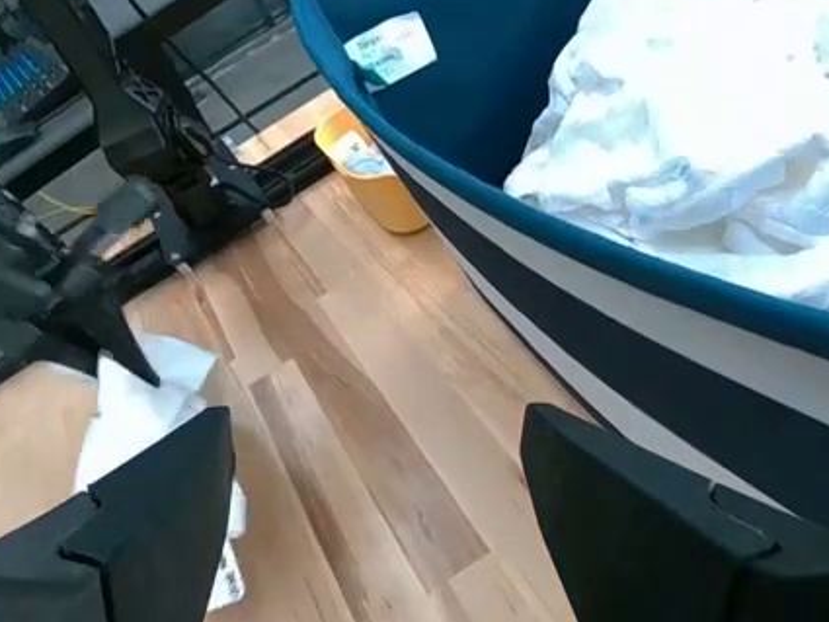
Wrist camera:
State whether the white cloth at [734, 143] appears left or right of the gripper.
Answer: right
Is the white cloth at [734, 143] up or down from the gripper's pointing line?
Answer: up
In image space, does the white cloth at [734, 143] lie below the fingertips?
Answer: no
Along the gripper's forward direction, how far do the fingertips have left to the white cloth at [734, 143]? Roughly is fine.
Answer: 16 cm
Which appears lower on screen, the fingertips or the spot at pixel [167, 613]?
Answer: the spot at pixel [167, 613]
